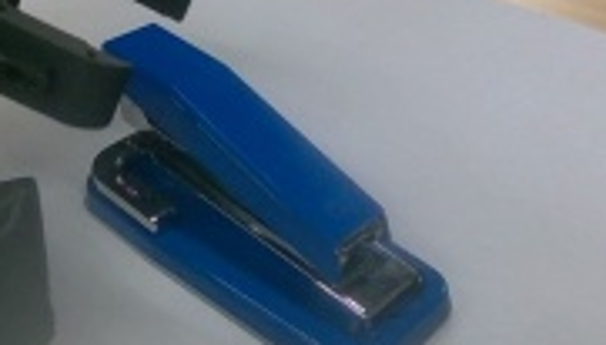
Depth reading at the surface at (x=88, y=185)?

259 millimetres

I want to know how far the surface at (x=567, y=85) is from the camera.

326 millimetres

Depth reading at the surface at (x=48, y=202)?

270 millimetres

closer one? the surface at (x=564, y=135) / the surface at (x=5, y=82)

the surface at (x=5, y=82)

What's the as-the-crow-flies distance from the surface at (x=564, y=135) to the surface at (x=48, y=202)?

204 millimetres

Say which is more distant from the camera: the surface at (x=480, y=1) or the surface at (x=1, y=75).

the surface at (x=480, y=1)

